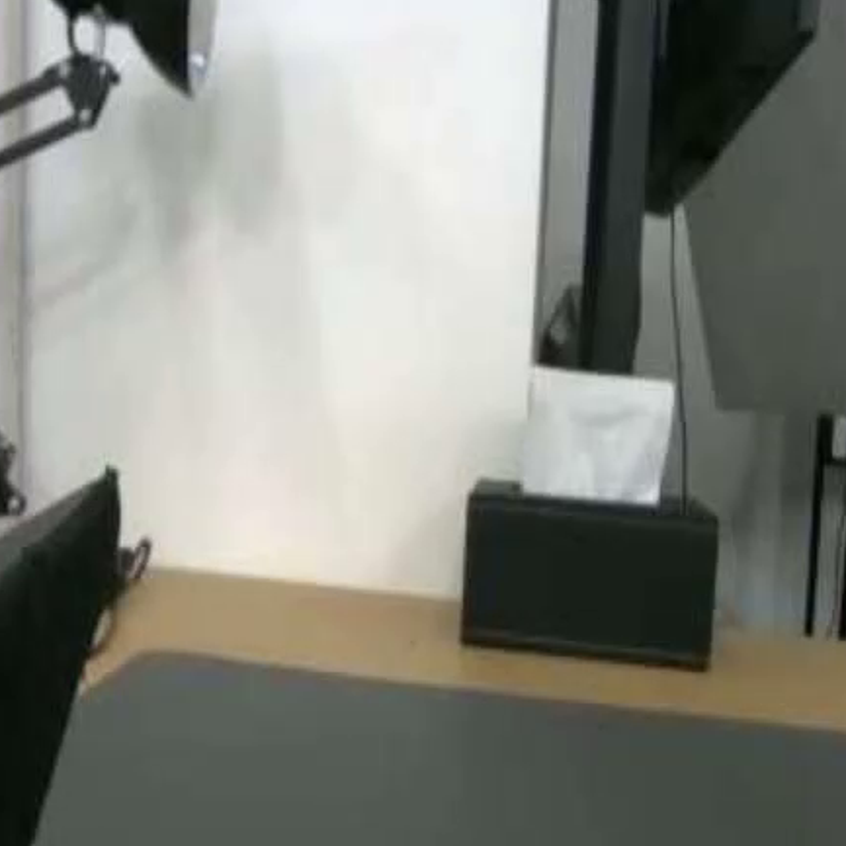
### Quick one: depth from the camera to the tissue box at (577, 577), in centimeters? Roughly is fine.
75 cm

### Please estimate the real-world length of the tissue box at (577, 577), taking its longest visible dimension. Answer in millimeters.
193 mm

